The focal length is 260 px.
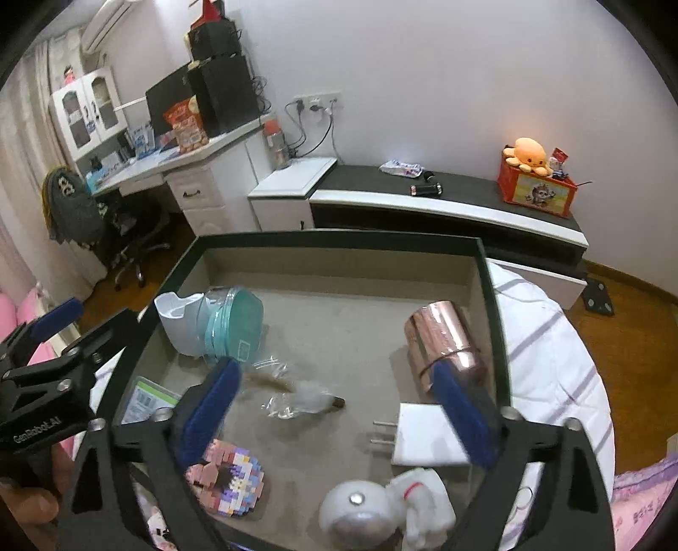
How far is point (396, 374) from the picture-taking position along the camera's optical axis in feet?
0.60

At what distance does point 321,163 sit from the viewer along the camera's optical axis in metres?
1.17

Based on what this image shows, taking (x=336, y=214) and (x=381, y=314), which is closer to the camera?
(x=381, y=314)

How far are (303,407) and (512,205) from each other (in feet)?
3.50

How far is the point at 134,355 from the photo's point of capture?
17.2 cm

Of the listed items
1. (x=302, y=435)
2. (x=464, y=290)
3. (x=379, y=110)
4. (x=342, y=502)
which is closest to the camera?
(x=342, y=502)

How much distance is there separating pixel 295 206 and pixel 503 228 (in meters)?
0.82

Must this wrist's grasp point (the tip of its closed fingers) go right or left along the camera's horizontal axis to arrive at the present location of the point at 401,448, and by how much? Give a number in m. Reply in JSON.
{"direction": "right", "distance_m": 0.038}

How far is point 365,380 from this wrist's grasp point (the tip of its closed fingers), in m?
0.07

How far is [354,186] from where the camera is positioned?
1.02 m

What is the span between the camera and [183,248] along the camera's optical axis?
166.7 centimetres

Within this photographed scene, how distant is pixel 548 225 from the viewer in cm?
72.4

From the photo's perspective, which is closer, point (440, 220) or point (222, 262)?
point (222, 262)

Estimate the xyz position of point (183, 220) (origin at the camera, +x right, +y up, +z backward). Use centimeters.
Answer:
(-132.3, 61.4, -196.2)

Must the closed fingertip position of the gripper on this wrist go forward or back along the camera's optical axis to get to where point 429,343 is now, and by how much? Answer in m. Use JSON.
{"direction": "forward", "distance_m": 0.026}

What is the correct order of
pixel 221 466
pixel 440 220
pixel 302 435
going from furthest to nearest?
pixel 440 220
pixel 302 435
pixel 221 466

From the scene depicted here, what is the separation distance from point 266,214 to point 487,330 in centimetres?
112.6

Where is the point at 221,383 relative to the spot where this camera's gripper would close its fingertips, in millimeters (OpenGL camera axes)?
(-42, 2, 44)

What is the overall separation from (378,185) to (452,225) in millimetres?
346

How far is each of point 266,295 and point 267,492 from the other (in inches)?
7.02

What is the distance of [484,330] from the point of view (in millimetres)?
163

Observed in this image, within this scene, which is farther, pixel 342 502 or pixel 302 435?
pixel 302 435

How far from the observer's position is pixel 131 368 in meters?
0.17

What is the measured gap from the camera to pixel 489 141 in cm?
85.8

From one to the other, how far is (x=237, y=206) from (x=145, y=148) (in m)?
1.31

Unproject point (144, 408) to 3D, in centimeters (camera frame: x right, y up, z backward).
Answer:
(-15.0, -9.3, -15.0)

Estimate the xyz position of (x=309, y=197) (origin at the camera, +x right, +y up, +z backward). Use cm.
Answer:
(-10.0, 37.8, -101.5)
